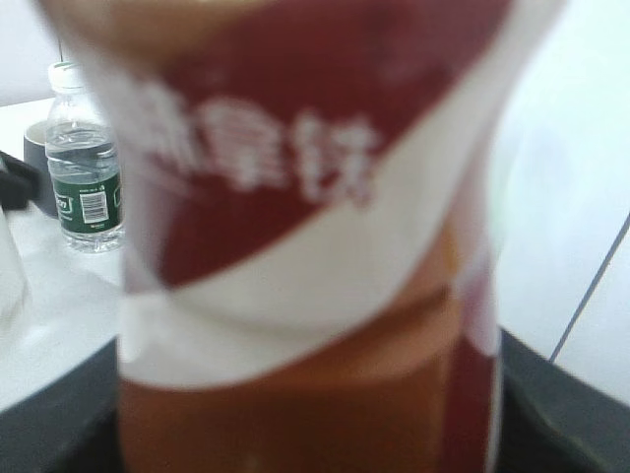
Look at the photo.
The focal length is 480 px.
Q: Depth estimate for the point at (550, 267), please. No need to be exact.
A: Around 40 centimetres
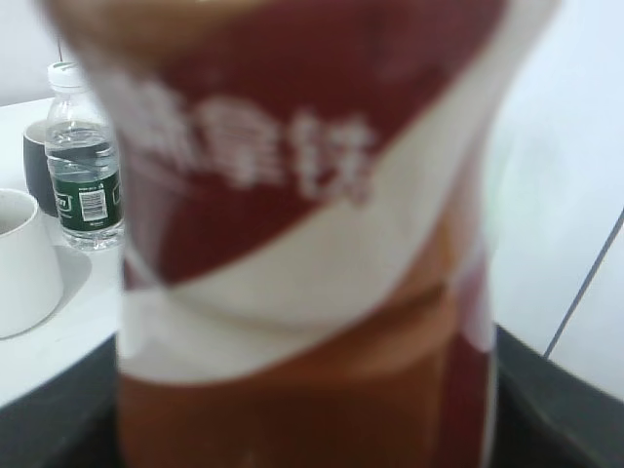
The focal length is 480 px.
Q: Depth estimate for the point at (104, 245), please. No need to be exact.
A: Around 43 centimetres
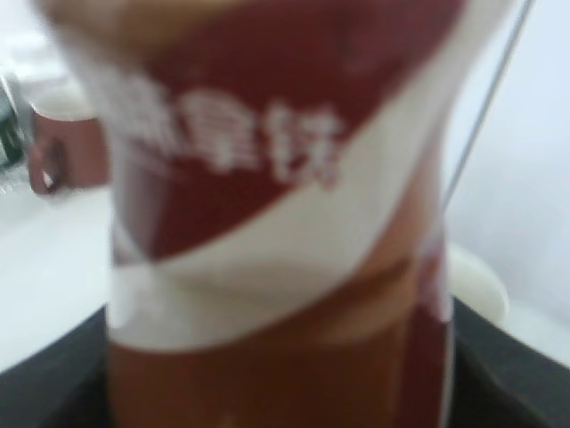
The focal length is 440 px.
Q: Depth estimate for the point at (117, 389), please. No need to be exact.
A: Around 7 centimetres
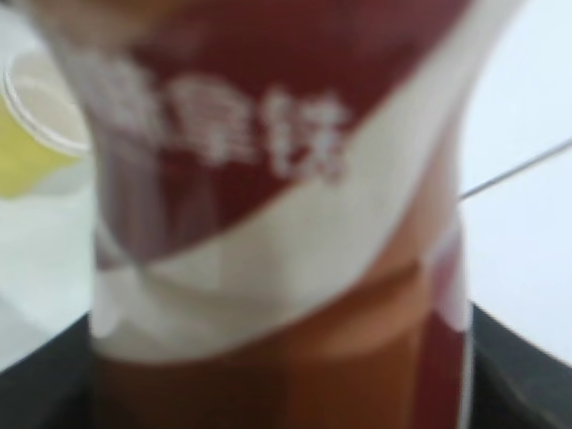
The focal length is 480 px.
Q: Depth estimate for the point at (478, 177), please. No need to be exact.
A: Around 40 centimetres
